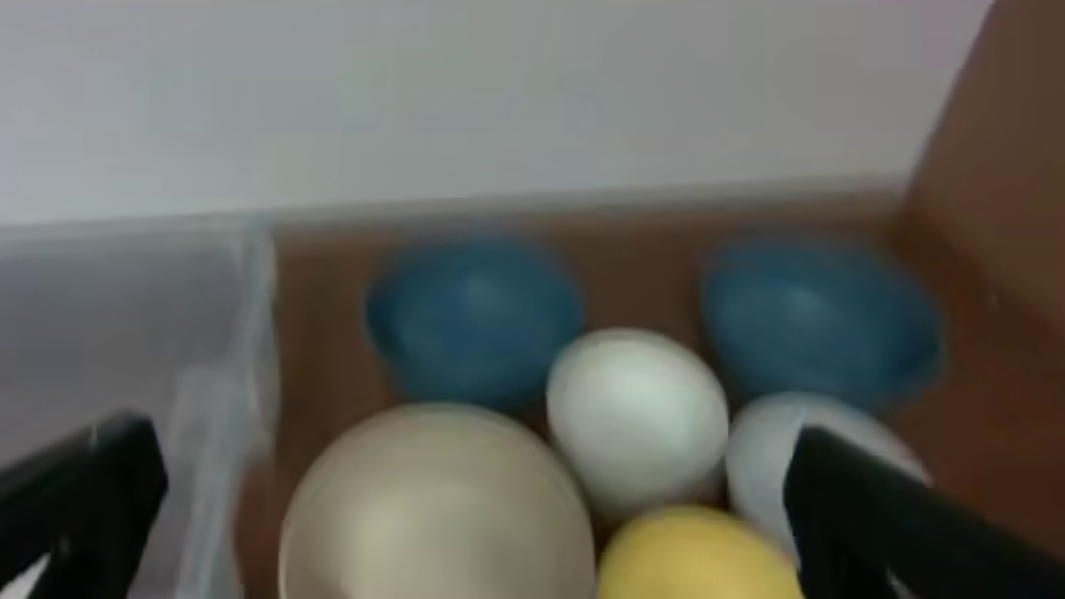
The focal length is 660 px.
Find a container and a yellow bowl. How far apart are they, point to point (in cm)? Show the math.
Container: pixel (436, 513), depth ~ 41.7 cm
Yellow bowl: pixel (686, 553), depth ~ 37.0 cm
Gap in the image plane ~ 14.4 cm
Depth gap = 41.7 - 37.0 = 4.7 cm
Total distance = sqrt(gap in the image plane**2 + depth gap**2) = sqrt(14.4**2 + 4.7**2) = 15.1 cm
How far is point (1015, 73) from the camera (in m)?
0.581
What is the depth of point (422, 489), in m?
0.417
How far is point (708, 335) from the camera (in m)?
0.520
